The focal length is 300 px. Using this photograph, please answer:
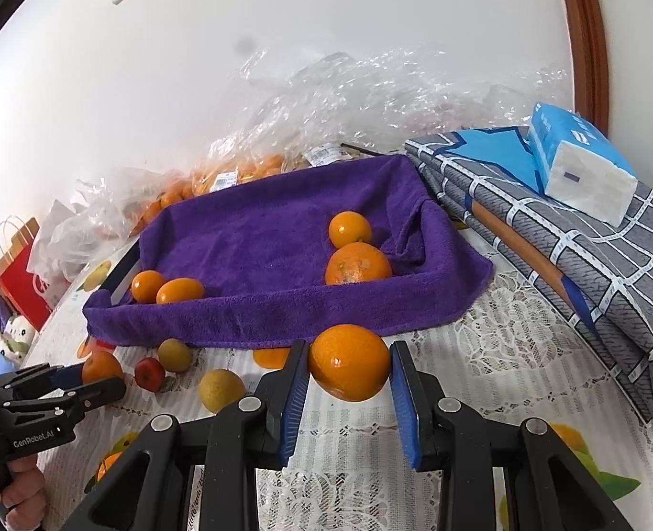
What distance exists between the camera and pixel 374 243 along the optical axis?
23.6 cm

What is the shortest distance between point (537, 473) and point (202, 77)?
23.50 inches

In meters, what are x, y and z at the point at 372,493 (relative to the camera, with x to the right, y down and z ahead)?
(0.018, 0.102, 0.101)

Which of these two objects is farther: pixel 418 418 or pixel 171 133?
pixel 171 133

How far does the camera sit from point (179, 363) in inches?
7.01

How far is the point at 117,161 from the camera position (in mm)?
513

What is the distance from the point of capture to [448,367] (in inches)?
5.64

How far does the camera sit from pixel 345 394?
4.03 inches

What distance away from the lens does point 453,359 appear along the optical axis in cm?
14.5

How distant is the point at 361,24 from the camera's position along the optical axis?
348 mm

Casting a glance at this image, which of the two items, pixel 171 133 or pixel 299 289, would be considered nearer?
pixel 299 289

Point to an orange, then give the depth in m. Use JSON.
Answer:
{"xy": [348, 361], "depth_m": 0.102}

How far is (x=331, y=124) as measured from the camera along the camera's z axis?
392 mm

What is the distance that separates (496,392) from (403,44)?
48.0cm

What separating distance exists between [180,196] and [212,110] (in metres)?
0.163

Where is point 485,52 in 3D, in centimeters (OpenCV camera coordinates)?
(25.2, -35.6, 33.9)

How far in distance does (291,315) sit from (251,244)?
0.460 feet

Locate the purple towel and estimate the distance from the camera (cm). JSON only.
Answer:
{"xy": [267, 244], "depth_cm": 28.0}

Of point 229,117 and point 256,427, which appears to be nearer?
point 256,427
